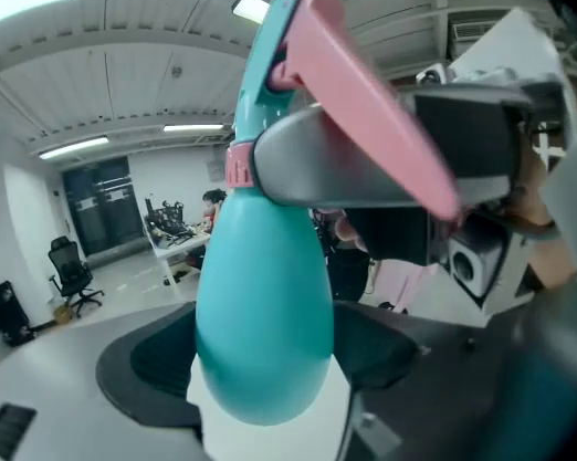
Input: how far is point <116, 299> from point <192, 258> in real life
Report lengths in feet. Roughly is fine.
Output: 5 feet.
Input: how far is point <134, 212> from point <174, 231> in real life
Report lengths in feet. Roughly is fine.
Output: 12 feet.
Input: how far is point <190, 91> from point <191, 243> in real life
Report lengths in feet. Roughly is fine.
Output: 8 feet.
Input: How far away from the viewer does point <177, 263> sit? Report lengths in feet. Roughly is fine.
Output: 8 feet.
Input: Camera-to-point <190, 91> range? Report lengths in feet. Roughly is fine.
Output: 6 feet.
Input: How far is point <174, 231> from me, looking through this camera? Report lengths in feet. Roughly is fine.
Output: 5 feet.
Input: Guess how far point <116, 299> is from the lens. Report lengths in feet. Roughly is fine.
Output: 6 feet.
